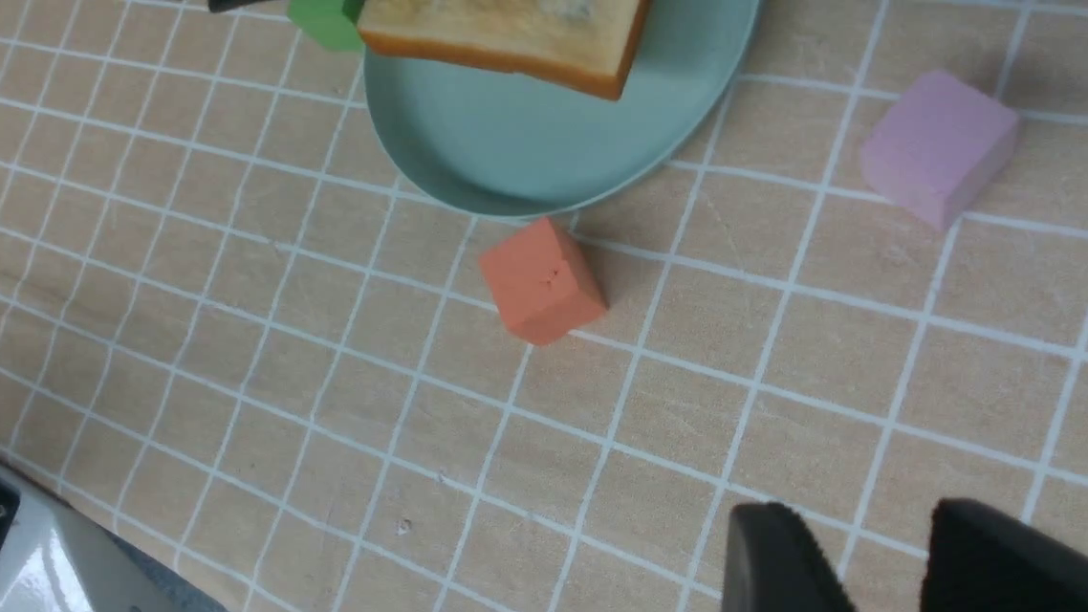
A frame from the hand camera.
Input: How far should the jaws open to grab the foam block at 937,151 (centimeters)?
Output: About 4.2 cm.
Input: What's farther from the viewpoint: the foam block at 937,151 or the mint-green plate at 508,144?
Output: It's the mint-green plate.
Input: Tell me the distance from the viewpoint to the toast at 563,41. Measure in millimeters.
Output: 345 mm, roughly.
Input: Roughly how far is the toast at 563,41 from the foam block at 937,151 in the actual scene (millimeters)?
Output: Around 145 mm, point to point.
